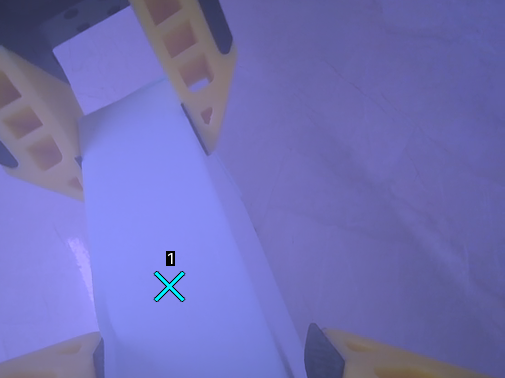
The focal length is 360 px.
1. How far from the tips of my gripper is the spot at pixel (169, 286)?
2.0 cm.
